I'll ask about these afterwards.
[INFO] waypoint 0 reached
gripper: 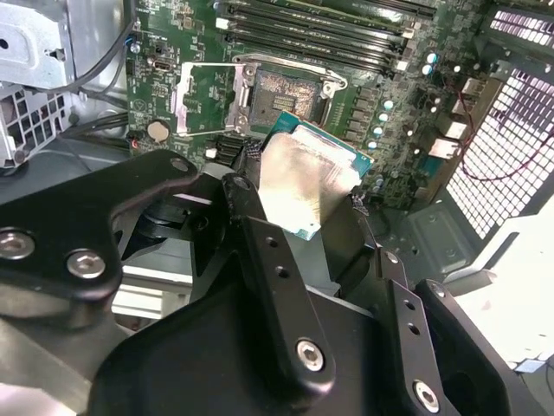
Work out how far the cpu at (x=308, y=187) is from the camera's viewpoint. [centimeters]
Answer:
14.4
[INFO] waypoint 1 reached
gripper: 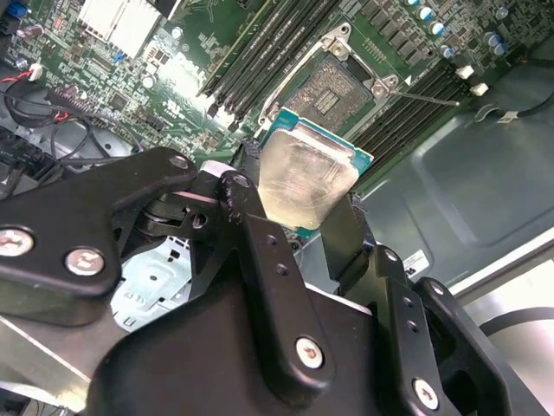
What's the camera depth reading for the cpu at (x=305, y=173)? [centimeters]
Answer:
14.4
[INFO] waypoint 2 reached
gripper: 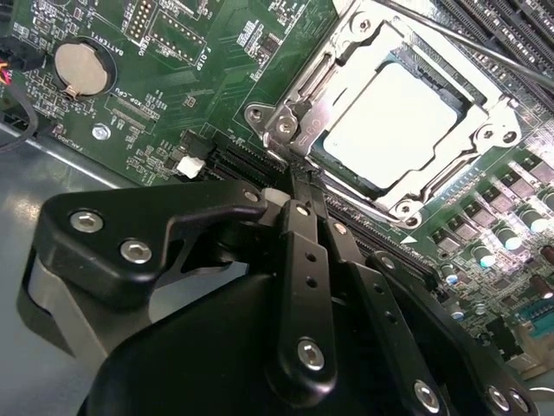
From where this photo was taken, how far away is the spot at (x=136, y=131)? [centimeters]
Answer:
15.1
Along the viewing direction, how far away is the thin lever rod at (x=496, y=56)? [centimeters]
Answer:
12.7
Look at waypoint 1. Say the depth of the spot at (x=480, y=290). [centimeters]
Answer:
19.4
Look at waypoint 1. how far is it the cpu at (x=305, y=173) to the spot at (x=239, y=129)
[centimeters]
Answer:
16.9
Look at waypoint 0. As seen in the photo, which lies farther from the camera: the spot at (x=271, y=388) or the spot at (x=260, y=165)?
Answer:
spot at (x=260, y=165)
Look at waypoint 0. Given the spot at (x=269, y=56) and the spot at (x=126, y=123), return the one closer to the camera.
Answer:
spot at (x=269, y=56)
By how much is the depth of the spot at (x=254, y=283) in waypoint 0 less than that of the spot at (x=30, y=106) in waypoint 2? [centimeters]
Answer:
5.6
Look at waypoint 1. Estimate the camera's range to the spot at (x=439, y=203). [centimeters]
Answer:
25.3
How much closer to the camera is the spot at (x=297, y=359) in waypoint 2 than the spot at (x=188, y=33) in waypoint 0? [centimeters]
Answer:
22.2
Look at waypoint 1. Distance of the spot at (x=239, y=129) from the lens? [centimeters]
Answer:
29.8
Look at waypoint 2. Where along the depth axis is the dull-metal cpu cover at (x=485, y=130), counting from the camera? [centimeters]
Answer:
13.9
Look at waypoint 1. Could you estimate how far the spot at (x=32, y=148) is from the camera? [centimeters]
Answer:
25.1
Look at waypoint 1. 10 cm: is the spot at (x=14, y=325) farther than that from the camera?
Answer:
Nope.
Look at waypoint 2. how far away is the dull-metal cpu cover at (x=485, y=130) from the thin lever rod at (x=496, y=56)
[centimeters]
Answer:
2.8
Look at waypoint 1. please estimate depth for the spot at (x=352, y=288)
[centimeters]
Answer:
11.7
